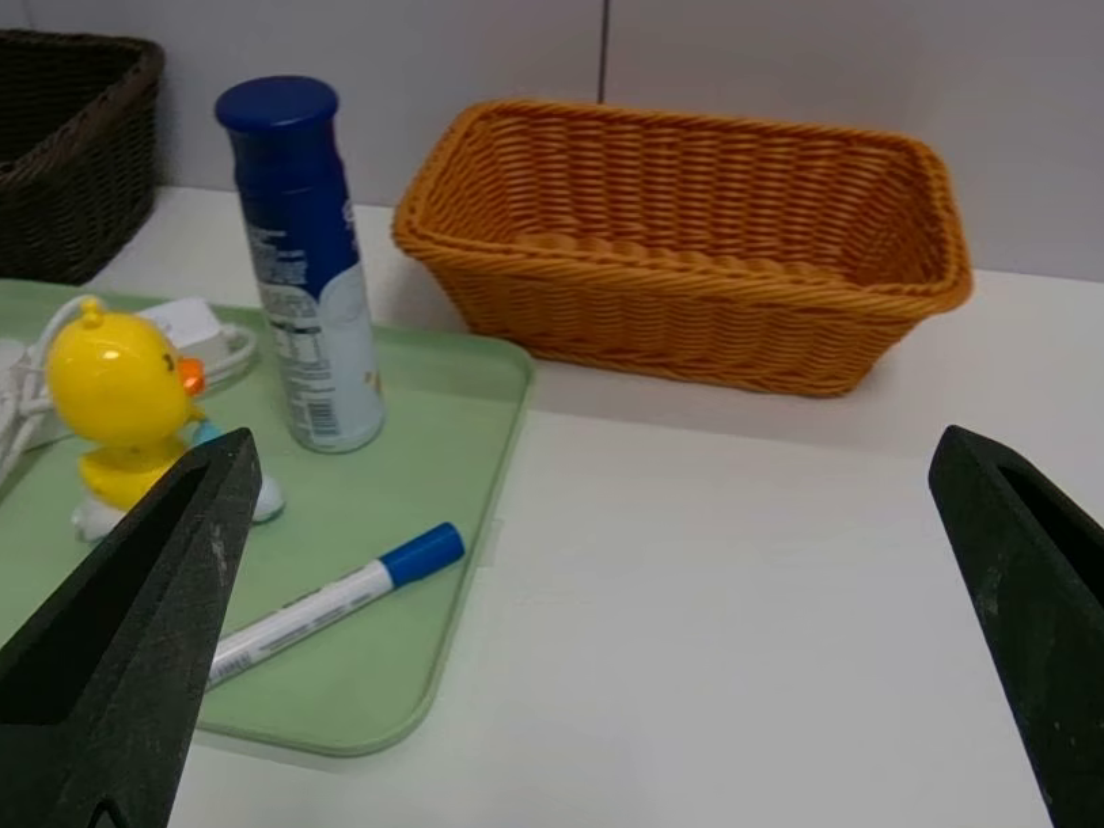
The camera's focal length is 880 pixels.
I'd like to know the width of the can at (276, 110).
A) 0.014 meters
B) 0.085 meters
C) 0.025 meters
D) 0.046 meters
D) 0.046 meters
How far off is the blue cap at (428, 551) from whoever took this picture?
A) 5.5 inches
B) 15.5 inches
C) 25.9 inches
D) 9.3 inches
B) 15.5 inches
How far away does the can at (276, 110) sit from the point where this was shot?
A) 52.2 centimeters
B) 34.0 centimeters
B) 34.0 centimeters
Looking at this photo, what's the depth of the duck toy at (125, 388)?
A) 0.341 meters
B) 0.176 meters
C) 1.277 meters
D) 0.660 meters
A) 0.341 meters
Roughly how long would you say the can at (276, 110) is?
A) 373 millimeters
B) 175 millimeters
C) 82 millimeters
B) 175 millimeters
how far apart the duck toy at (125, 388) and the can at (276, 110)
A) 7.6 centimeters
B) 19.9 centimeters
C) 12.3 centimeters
C) 12.3 centimeters
